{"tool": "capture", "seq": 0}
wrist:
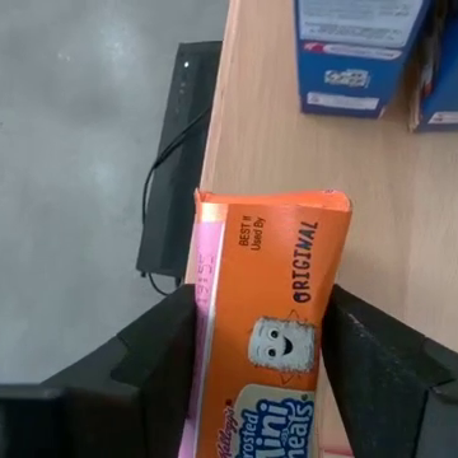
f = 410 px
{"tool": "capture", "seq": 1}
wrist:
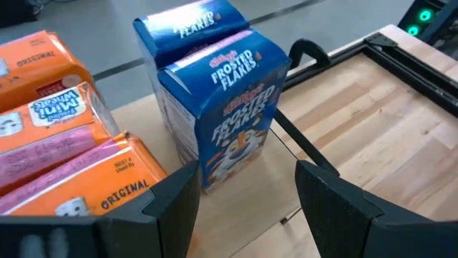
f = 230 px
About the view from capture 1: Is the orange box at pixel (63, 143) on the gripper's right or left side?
Left
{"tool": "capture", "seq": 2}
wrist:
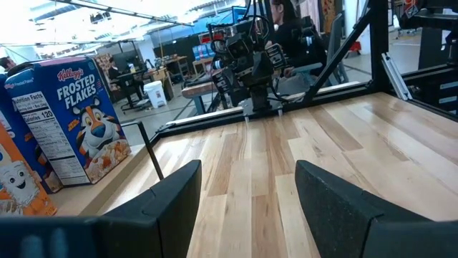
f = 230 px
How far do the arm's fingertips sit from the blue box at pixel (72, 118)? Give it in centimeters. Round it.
20 cm
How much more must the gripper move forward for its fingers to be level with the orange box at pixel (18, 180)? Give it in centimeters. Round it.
5 cm
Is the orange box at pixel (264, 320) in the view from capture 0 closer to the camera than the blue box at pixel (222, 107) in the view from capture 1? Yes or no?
Yes
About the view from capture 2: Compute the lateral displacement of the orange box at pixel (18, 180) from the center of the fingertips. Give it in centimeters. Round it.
Left: 17 cm
